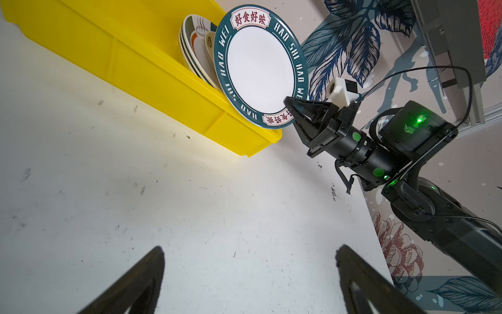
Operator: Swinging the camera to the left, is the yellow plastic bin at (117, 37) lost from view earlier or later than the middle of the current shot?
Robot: Later
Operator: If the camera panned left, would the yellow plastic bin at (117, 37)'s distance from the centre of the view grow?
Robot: No
